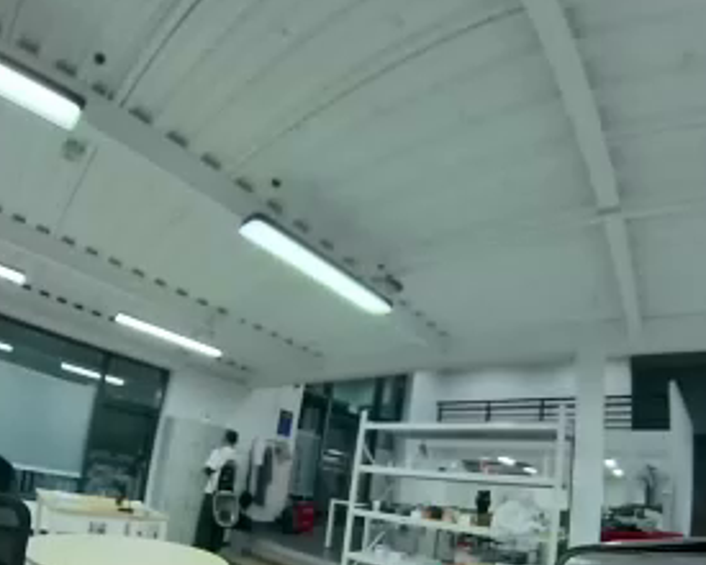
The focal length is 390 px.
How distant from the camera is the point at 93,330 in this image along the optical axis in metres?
5.093

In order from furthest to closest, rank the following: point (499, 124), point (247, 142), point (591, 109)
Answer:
1. point (247, 142)
2. point (499, 124)
3. point (591, 109)

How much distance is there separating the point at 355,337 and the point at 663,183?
138.77 inches

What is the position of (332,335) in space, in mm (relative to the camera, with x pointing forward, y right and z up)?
(4682, -252, -615)

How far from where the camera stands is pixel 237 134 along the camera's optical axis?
7.416 ft

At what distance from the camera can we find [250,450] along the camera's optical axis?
5925 mm

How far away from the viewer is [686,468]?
3232 millimetres

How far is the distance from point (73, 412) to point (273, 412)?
312.1 centimetres

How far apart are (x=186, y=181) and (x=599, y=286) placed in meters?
2.936

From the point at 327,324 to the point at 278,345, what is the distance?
1.073 meters

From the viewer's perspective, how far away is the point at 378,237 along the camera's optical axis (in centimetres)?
287.9

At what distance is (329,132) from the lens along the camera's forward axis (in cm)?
215.4

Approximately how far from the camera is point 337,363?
16.908 feet

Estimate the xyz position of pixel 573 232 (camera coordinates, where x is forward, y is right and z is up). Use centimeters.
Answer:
(232.8, 138.6, 39.5)

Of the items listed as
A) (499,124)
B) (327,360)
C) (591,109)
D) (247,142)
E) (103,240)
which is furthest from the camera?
(327,360)

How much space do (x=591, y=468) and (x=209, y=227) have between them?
3619mm

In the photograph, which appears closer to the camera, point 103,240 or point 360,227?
point 360,227

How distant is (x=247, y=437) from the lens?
19.770ft

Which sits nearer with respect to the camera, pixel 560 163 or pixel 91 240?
pixel 560 163

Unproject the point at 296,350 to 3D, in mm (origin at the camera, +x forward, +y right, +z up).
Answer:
(5293, -779, -896)

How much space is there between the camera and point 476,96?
1774 millimetres

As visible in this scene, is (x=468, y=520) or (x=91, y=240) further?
(x=91, y=240)

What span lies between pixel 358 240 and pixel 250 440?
14.951 feet
